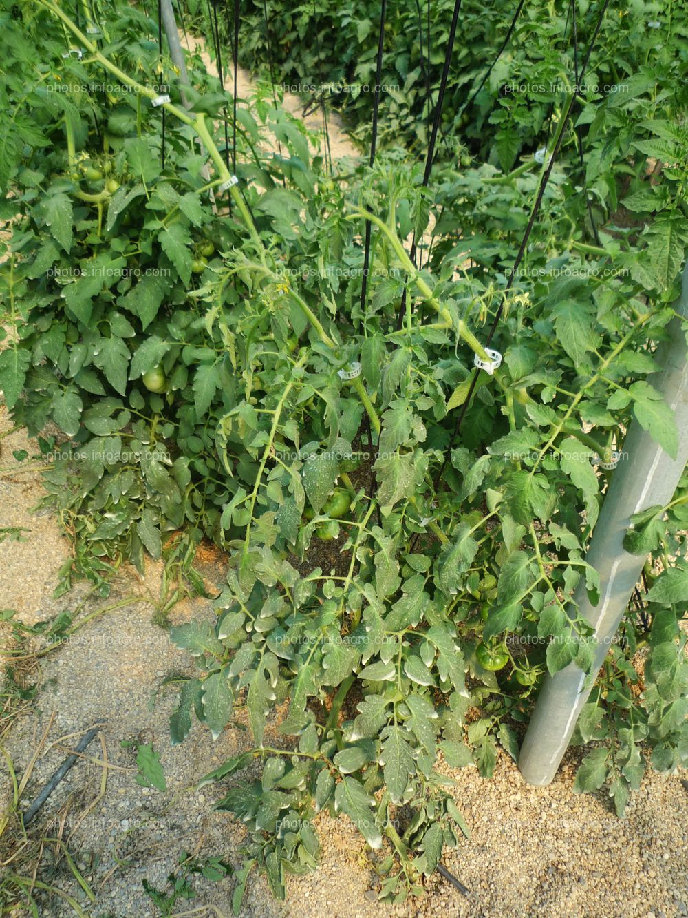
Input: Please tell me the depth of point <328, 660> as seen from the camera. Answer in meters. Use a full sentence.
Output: Measured from the camera, point <328, 660> is 1.04 meters away.
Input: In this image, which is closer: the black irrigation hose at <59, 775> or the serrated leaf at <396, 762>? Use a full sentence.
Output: The nearer to the camera, of the black irrigation hose at <59, 775> and the serrated leaf at <396, 762>, is the serrated leaf.
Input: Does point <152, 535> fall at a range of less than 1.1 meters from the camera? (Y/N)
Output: N
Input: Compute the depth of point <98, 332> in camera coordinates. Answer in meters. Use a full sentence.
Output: From the lens, point <98, 332> is about 1.35 meters away.
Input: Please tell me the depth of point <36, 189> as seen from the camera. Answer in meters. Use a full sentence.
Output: Point <36, 189> appears at a camera distance of 1.28 meters.
